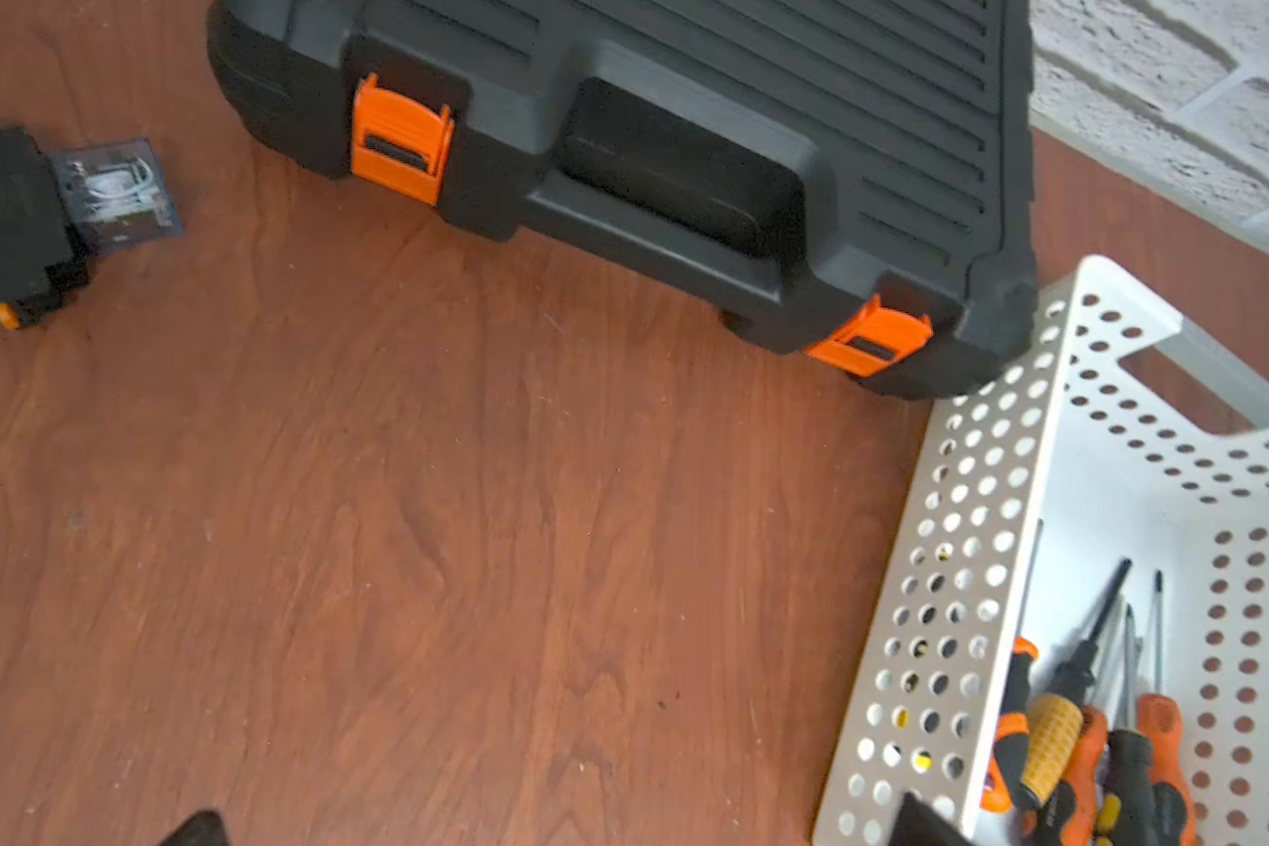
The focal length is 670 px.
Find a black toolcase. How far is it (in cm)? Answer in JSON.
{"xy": [510, 44], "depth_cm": 24.9}
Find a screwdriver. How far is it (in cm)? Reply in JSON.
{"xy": [1159, 715], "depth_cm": 36.0}
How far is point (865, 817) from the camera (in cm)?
27.4
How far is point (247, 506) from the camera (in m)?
0.261
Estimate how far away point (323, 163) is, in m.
0.282
